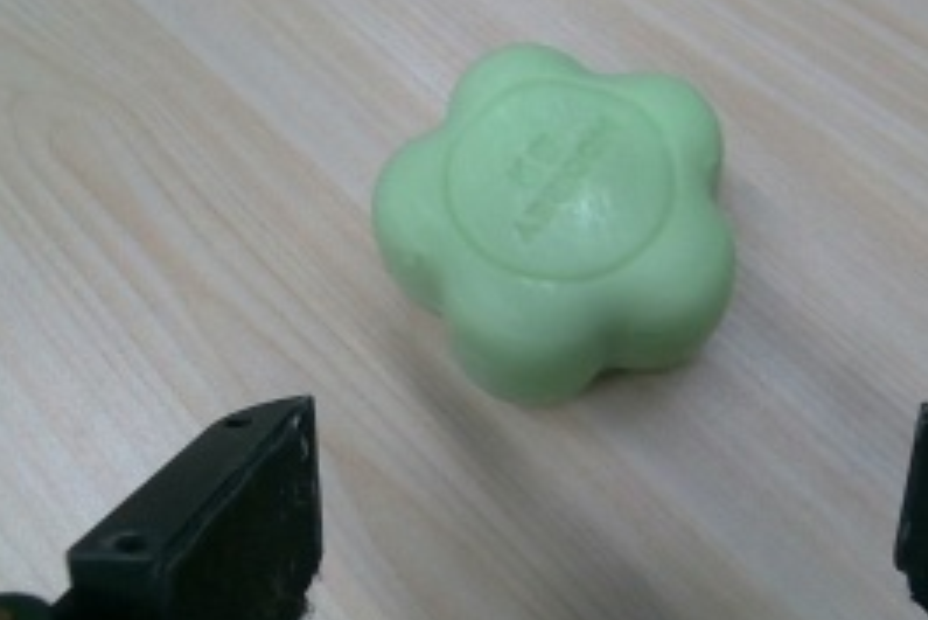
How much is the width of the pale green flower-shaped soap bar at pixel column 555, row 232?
5.7 centimeters
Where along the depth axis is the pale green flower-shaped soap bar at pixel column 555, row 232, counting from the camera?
12.4 centimeters
